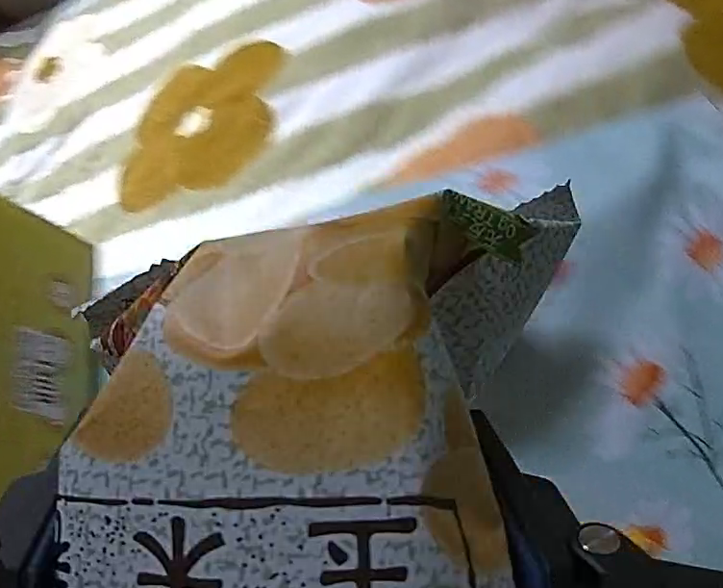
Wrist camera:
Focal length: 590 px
Operator: Locate the grey-speckled chip bag with one point.
Robot: (307, 480)
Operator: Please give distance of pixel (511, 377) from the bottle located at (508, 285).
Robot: not in the image
